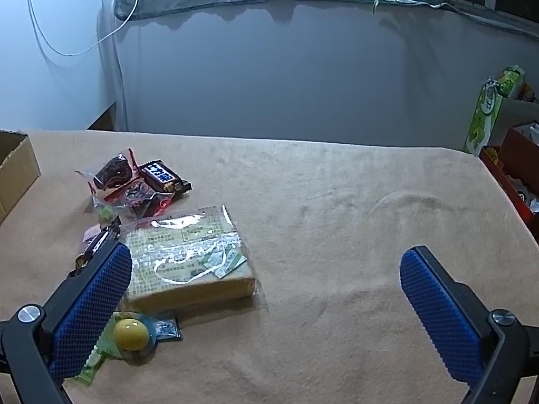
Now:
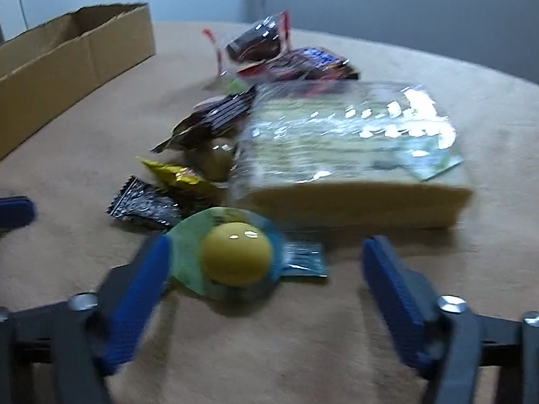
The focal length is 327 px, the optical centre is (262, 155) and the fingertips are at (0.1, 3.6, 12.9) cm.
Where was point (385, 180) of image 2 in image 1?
[198, 282]
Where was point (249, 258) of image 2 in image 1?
[137, 335]
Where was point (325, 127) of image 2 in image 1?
[162, 255]
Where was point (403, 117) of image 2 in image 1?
[207, 238]
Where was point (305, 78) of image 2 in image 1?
[148, 209]
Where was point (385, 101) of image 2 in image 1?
[196, 228]
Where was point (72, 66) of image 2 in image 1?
out of view
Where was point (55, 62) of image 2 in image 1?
out of view
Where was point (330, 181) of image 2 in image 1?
[168, 289]
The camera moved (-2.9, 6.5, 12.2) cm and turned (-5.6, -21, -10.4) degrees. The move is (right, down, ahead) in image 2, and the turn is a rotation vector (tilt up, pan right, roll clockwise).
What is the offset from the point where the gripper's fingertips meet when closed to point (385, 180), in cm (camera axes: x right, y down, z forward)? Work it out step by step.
In image 1: (198, 282)
Lens distortion: too large to triangulate
Depth by eye: about 13.6 cm
Right of the camera: about 5.4 cm
Down from the camera: about 1.1 cm
From the fingertips = (right, down, depth) - fingertips = (5.4, 1.1, 13.6) - (0.1, 3.6, 12.9) = (5.3, -2.5, 0.7) cm
Between the fingers? no
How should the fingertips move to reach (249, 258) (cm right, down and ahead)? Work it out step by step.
In image 1: (137, 335)
Lens distortion: too large to triangulate
Depth by eye: about 12.1 cm
Right of the camera: about -0.5 cm
Down from the camera: about 4.0 cm
From the fingertips = (right, down, depth) - fingertips = (-0.5, 4.0, 12.1) - (0.1, 3.6, 12.9) = (-0.6, 0.4, -0.8) cm
Between the fingers? yes
